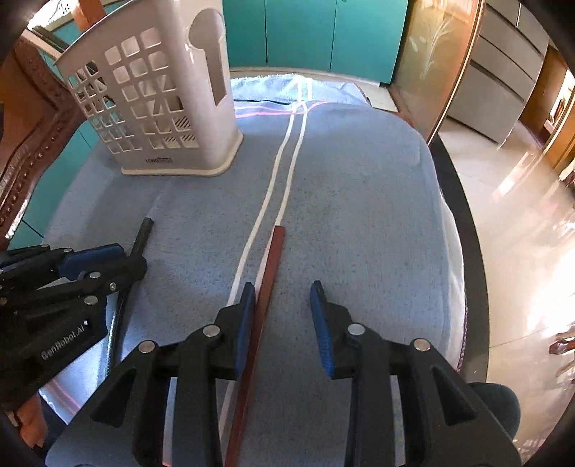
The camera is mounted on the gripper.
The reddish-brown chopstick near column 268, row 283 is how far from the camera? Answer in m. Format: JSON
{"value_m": 0.128}
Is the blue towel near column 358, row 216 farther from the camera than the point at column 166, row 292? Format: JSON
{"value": true}
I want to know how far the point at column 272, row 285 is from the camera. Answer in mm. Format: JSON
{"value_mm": 129}
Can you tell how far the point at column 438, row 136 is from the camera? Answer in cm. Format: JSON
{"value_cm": 94.3}
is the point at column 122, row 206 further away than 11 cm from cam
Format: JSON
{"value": true}
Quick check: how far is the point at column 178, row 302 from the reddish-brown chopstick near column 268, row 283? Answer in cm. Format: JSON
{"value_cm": 5.9}
